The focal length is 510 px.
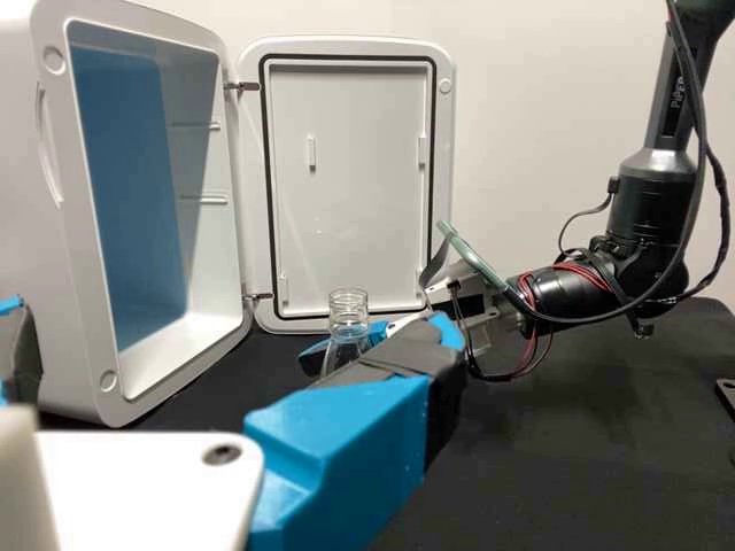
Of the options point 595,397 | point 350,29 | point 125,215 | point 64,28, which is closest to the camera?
point 64,28

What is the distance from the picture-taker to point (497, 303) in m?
0.450

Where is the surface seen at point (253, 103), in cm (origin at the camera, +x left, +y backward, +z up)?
(12.7, -58.9, 19.8)

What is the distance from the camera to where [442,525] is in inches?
14.21

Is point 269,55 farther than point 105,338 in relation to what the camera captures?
Yes

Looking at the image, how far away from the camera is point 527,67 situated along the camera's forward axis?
0.745 m

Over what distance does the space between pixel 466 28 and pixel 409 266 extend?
36.2 centimetres

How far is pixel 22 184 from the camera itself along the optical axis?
39.2 cm

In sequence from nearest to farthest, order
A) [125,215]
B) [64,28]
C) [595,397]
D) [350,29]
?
1. [64,28]
2. [595,397]
3. [125,215]
4. [350,29]

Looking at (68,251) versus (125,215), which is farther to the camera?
(125,215)

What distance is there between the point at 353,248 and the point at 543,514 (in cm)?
38.3

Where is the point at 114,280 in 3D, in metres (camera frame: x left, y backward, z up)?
(0.325, -0.671, -0.004)

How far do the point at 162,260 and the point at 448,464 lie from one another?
17.24 inches

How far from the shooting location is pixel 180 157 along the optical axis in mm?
612

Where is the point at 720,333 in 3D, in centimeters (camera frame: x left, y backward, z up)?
(-45.4, -66.6, -7.2)

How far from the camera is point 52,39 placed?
0.367m

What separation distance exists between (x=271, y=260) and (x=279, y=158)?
124mm

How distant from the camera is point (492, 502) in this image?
38.2cm

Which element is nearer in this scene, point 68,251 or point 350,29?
point 68,251

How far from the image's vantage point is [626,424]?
47.7cm

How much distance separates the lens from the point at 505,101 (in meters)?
0.765

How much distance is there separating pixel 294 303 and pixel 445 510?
0.354 metres

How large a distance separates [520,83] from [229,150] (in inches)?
17.21
